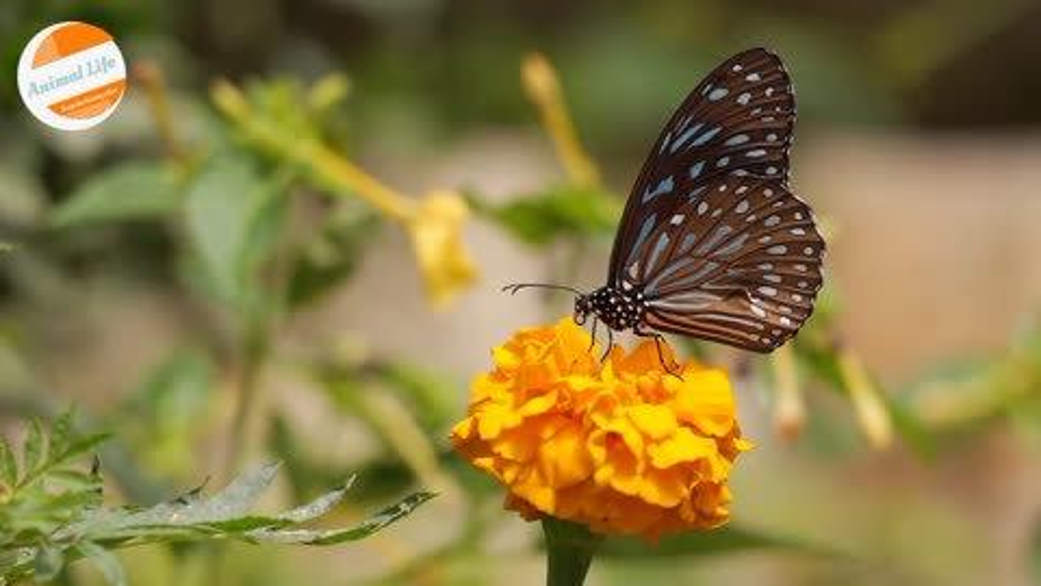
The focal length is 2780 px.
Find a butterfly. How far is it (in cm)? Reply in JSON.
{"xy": [716, 222], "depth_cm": 59.2}
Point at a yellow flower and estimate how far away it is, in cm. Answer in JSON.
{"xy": [603, 435], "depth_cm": 49.6}
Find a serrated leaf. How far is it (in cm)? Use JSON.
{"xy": [348, 532], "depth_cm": 48.6}
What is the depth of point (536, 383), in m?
0.505
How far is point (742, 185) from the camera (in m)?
0.590
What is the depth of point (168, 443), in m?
0.773
